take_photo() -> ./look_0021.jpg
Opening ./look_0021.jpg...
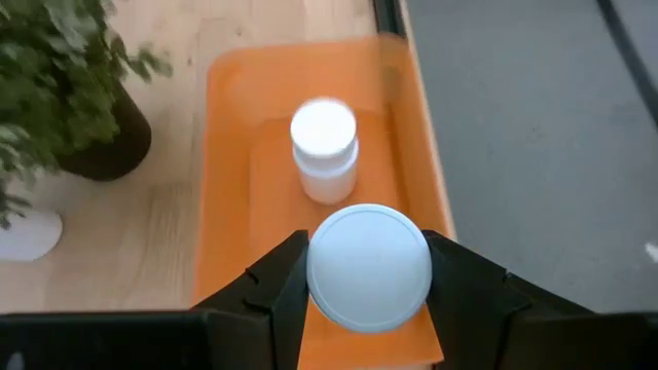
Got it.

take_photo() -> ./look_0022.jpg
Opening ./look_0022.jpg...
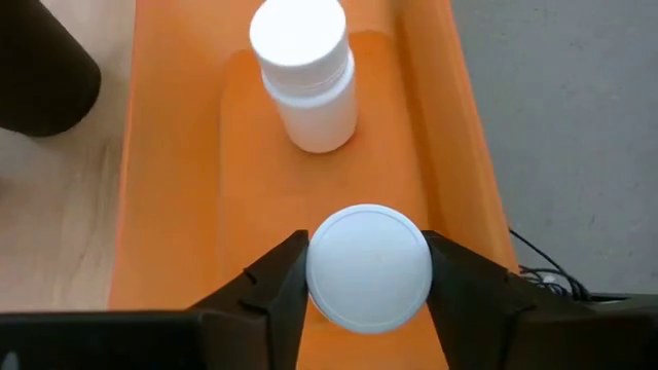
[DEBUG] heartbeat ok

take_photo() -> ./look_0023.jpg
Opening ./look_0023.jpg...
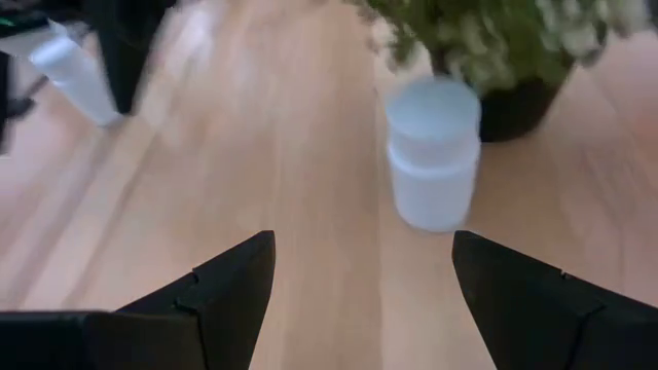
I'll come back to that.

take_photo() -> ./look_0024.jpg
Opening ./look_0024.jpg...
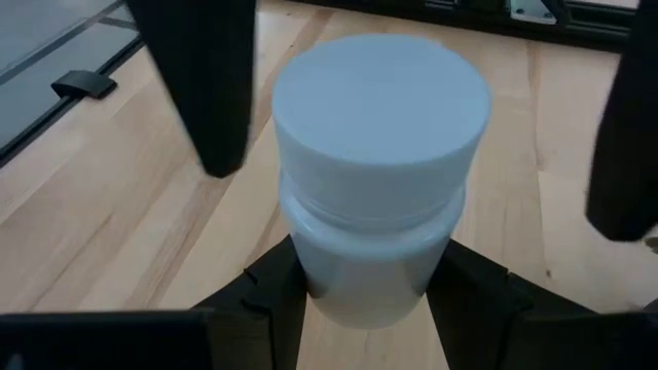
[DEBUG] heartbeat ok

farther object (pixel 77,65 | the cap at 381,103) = Pixel 77,65.
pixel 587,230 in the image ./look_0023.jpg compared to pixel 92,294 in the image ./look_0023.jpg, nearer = Pixel 587,230 in the image ./look_0023.jpg.
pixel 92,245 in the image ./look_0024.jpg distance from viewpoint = 22.9 cm.
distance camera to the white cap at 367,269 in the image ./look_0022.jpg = 9.2 cm.
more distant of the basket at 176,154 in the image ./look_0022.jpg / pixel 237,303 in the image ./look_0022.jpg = The basket at 176,154 in the image ./look_0022.jpg.
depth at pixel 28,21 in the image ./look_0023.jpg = 55.4 cm.
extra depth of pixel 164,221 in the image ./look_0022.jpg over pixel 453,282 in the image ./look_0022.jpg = 6.0 cm.
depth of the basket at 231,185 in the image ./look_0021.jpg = 21.6 cm.
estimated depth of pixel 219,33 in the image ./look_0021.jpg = 30.2 cm.
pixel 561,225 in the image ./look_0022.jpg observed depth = 93.0 cm.
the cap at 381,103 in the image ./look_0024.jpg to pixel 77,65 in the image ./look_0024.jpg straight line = 42.6 cm.
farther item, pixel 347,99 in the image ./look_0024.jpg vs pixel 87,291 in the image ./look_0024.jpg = Pixel 87,291 in the image ./look_0024.jpg.
